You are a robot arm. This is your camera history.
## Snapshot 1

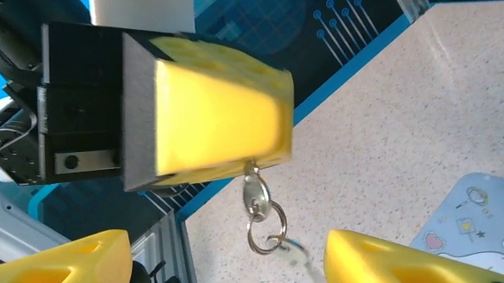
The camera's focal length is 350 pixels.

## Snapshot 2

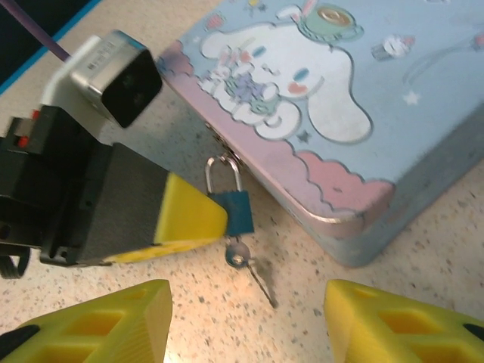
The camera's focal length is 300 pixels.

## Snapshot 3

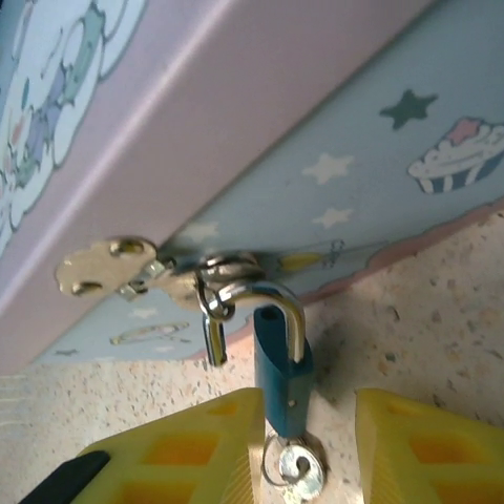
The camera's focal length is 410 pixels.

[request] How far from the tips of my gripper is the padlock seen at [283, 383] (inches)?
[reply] 0.3 inches
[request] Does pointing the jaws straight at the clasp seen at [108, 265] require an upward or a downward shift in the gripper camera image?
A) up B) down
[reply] A
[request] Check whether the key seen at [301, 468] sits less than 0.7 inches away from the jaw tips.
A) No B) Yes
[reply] A
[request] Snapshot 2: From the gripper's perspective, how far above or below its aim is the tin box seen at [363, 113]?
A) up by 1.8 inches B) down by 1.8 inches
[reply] A
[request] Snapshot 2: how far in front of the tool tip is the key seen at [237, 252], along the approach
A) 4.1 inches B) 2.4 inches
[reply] B
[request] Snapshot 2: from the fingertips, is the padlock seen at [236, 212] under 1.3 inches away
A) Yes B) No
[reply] B
